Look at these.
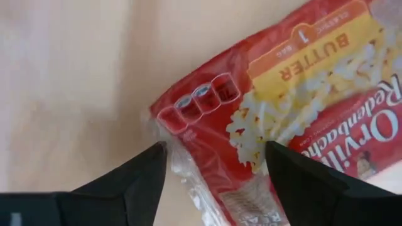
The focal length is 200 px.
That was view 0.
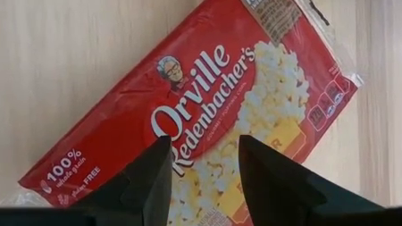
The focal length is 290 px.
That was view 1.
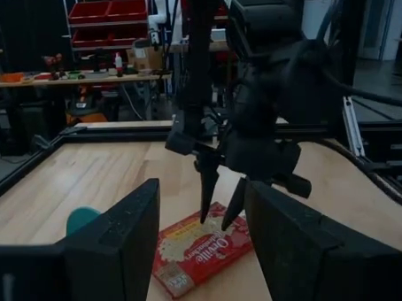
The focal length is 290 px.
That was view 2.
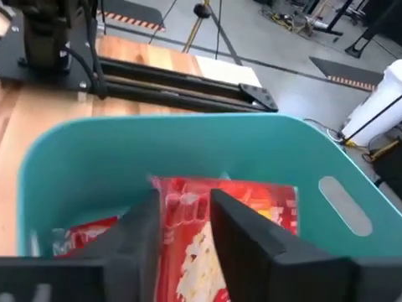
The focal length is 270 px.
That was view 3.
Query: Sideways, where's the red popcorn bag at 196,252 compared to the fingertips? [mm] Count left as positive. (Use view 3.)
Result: -5
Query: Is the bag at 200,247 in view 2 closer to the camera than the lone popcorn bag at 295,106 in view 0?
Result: no
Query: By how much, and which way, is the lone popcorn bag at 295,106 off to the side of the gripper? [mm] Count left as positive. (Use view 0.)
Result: -38
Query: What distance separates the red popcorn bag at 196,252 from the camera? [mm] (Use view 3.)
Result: 122
